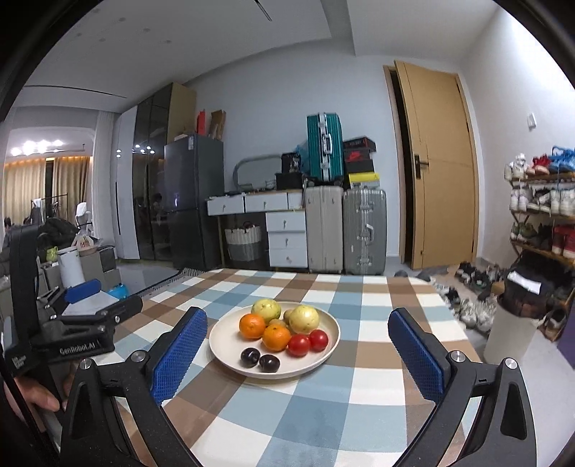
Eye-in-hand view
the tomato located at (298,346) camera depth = 29.0 cm
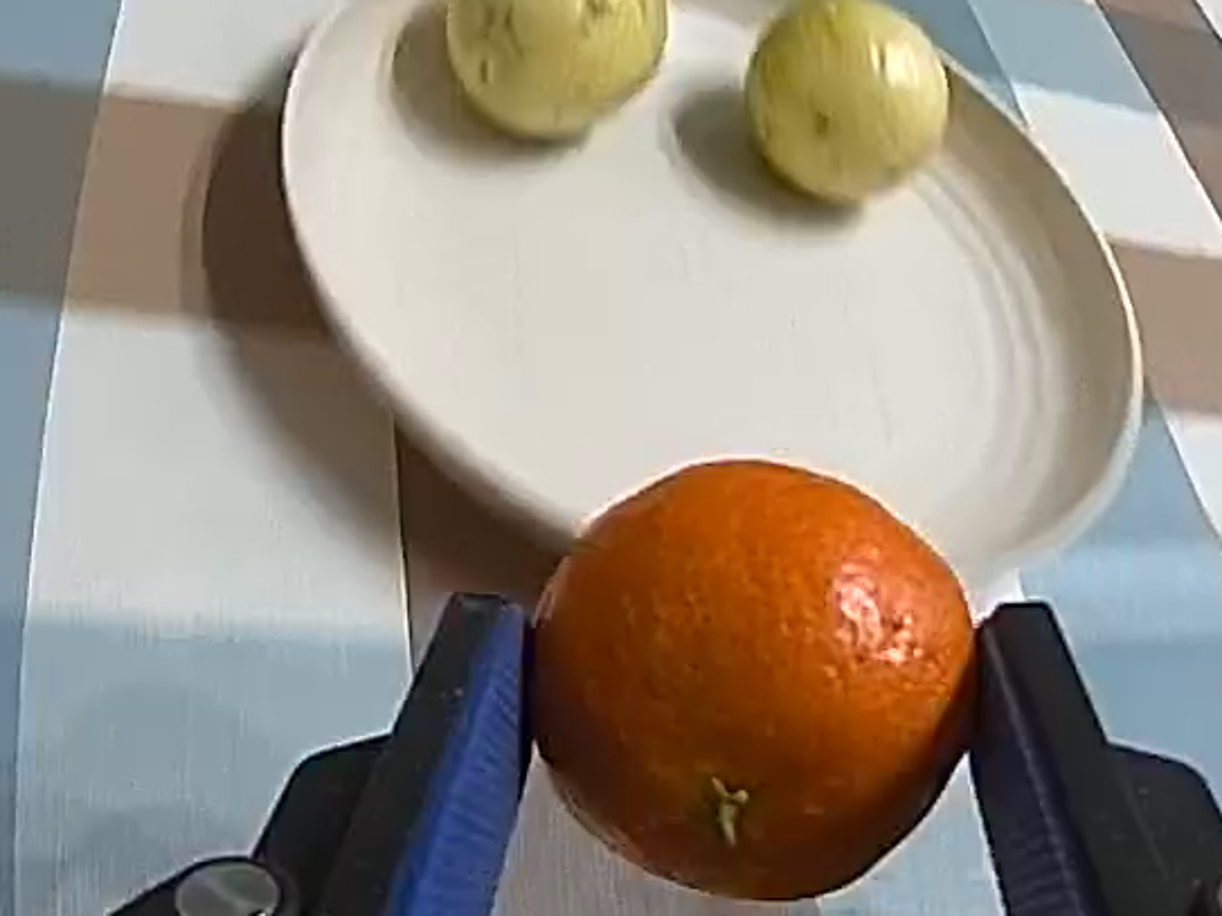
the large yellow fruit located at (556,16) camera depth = 33.5 cm
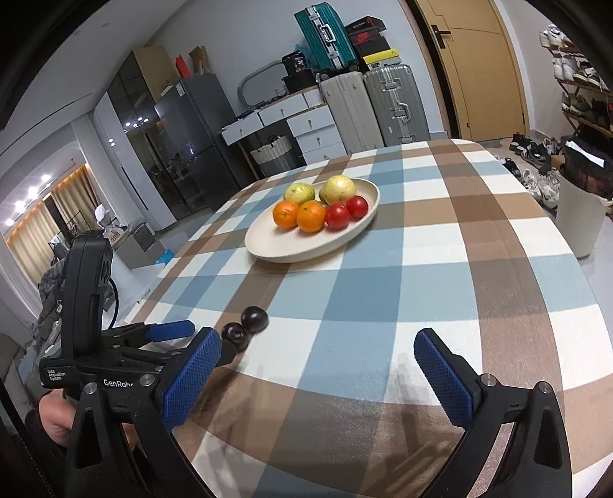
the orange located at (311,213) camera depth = 30.7 cm
